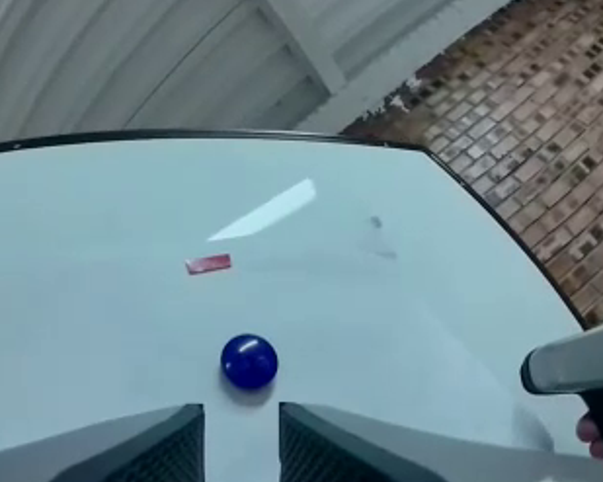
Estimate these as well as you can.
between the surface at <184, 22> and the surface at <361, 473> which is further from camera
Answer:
The surface at <184, 22>.
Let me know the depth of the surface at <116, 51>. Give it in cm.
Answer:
99.2 centimeters.
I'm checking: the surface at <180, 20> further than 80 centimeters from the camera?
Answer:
Yes.
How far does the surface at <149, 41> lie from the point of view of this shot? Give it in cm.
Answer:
103.5 centimeters.
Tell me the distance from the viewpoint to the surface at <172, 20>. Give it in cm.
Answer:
101.8 centimeters.
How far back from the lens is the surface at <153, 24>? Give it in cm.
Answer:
99.1 centimeters.
